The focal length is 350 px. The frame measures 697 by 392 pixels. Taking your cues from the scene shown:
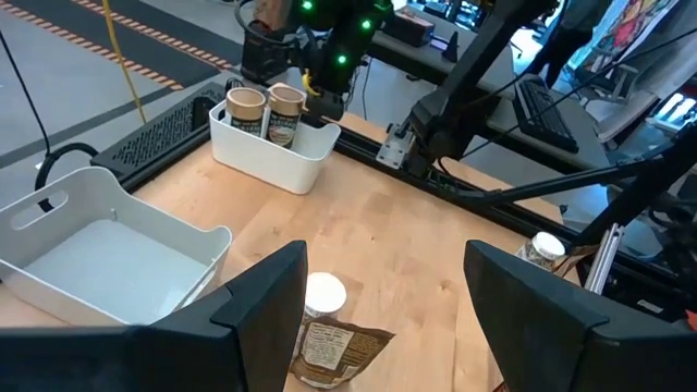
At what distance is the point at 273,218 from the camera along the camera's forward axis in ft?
1.758

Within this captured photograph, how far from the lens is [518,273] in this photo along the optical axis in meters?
0.080

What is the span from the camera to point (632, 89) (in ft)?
11.519

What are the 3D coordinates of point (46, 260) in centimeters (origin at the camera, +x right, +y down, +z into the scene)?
(-33.3, 6.7, 38.0)

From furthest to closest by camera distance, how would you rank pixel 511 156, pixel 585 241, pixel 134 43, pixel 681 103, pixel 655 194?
1. pixel 681 103
2. pixel 134 43
3. pixel 511 156
4. pixel 585 241
5. pixel 655 194

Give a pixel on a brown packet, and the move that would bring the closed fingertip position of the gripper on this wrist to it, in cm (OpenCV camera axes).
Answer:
(332, 354), offset (-2.8, 12.8, 22.5)

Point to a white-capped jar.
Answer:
[323, 294]

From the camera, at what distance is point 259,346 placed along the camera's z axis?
0.070m

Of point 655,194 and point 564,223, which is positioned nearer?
point 655,194

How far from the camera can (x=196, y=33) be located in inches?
116.99

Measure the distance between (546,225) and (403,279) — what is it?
388 mm

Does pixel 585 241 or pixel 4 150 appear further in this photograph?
pixel 4 150

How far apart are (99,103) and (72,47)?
700mm

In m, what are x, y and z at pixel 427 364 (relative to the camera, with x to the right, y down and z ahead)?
(0.094, 0.203, 0.433)

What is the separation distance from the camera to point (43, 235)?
0.372m

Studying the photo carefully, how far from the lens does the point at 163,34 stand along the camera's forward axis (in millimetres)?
2770

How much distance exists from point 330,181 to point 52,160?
109.3 cm

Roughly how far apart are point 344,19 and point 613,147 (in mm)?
4142

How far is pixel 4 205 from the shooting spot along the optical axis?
132.1 cm
